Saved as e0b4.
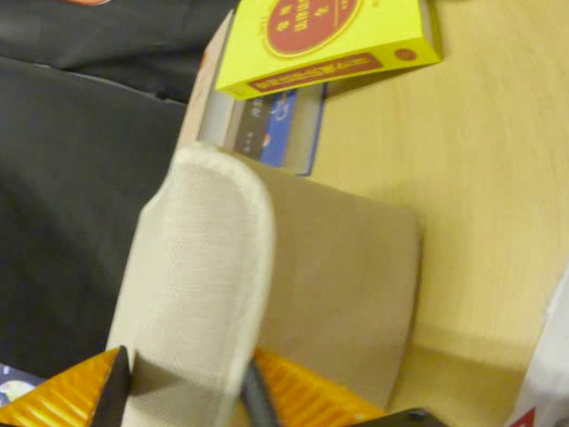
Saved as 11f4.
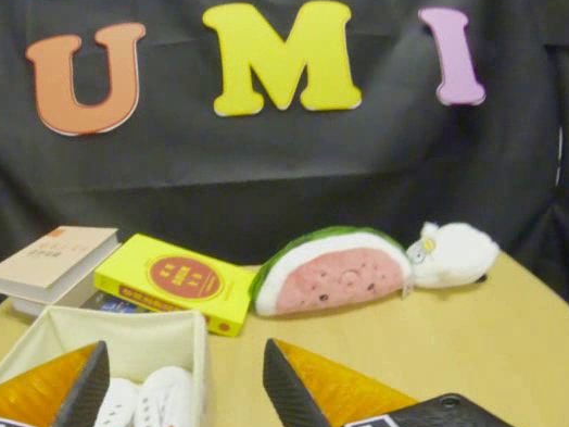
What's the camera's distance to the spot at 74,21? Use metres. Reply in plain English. Around 0.641m.
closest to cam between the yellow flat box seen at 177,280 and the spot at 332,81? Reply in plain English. Should be the yellow flat box seen at 177,280.
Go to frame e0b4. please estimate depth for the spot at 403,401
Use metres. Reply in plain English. About 0.189m.
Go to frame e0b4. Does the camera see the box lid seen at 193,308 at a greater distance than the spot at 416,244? no
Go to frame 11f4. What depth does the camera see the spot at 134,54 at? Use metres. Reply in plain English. Around 0.699m.
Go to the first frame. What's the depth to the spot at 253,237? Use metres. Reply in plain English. That's 0.128m.
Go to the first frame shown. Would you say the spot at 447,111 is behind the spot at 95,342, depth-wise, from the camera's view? no
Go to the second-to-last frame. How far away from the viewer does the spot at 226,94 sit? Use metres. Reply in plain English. Looks like 0.439m.
